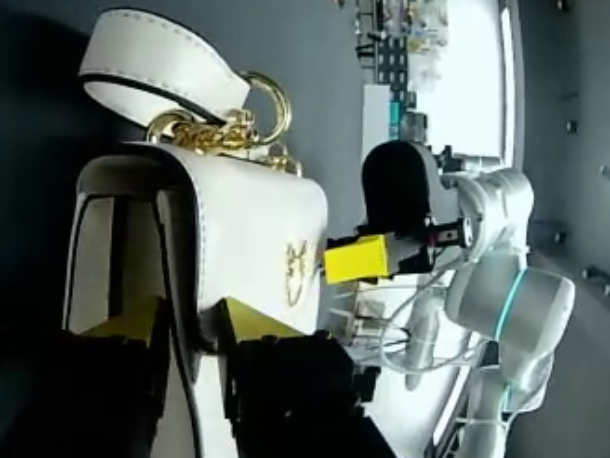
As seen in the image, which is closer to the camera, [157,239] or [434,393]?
[157,239]

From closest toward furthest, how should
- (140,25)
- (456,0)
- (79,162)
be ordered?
(140,25)
(79,162)
(456,0)

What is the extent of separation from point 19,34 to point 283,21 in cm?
29.0

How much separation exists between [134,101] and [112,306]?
6.9 cm

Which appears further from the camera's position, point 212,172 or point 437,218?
point 437,218

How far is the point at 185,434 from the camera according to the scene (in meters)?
0.112

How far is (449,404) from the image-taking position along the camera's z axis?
4.934 meters

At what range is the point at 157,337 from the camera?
0.094 meters

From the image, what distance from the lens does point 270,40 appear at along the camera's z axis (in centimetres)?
29.1

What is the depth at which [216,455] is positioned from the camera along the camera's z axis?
12.2cm

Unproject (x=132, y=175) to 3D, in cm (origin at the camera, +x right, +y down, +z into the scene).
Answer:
(-4.9, -1.5, 10.4)

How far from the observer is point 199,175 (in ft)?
0.346

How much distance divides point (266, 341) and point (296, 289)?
0.126 metres

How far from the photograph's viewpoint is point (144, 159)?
0.101 m

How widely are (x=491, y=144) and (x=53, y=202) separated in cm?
598.0

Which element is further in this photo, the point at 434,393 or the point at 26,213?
the point at 434,393

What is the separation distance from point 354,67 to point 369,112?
1.771ft

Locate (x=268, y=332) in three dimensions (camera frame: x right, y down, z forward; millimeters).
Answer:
(-8, 27, 102)

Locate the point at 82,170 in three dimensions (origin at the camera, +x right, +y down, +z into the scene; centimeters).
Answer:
(-7.1, -1.8, 11.2)

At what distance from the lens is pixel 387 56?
4882 mm

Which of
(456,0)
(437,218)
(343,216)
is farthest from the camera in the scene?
(456,0)

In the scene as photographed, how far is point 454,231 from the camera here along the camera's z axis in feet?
0.950

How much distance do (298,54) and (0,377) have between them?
1.279 feet
